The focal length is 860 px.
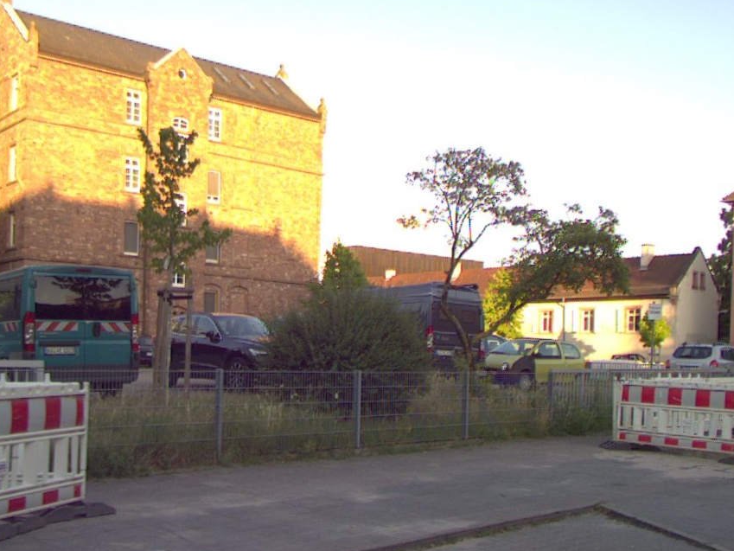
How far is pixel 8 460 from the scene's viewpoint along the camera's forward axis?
6.84 metres

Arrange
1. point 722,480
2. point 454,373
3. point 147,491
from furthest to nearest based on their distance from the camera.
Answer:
point 454,373 → point 722,480 → point 147,491

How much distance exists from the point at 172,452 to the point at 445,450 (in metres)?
4.58

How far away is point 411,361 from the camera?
14.0 m

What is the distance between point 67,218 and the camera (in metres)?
48.4

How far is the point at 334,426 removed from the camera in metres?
12.4

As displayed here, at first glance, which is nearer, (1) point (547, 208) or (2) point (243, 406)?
(2) point (243, 406)

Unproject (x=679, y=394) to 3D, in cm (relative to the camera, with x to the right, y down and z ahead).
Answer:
(465, 177, 1380)

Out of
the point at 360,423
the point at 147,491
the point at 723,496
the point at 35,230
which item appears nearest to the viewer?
the point at 147,491

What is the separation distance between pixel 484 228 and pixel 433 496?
8966mm

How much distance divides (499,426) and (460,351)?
304cm

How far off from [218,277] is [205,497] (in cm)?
4860

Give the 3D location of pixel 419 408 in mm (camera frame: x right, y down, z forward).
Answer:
(936, 2332, 15785)

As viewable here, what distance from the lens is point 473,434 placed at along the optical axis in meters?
14.1

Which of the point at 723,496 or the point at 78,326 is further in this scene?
the point at 78,326

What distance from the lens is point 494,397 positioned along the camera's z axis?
16486mm

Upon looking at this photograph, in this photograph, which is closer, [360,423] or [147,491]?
[147,491]

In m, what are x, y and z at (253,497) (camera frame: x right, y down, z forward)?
(-1.08, 2.04, 8.03)

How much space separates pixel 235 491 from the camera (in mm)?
8285

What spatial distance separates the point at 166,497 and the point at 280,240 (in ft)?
171

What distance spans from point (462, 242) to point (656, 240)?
55327mm

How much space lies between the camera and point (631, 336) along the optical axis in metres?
67.0

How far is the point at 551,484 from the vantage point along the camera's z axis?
9785mm
